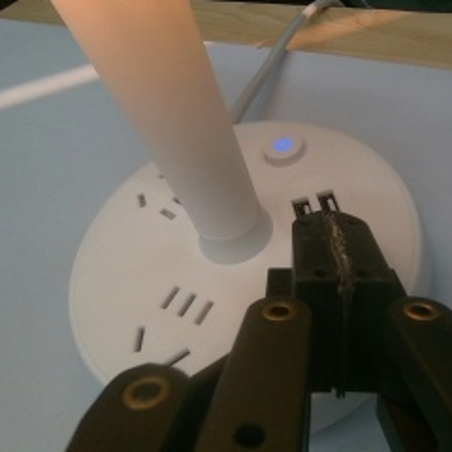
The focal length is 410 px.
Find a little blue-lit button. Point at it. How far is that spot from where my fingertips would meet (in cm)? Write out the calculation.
Where the fingertips would meet: pixel (318, 249), depth ~ 11.2 cm
Little blue-lit button: pixel (285, 147), depth ~ 15.1 cm
Ahead = object depth - fingertip depth = 15.1 - 11.2 = 3.9 cm
Right of the fingertips ~ -0.9 cm
Down from the fingertips ~ -3.5 cm
Straight-line distance = sqrt(ahead**2 + right**2 + down**2) = sqrt(3.9**2 + (-0.9)**2 + (-3.5)**2) = 5.3 cm
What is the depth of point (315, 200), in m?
0.14
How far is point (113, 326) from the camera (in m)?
0.12
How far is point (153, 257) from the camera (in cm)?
13.3
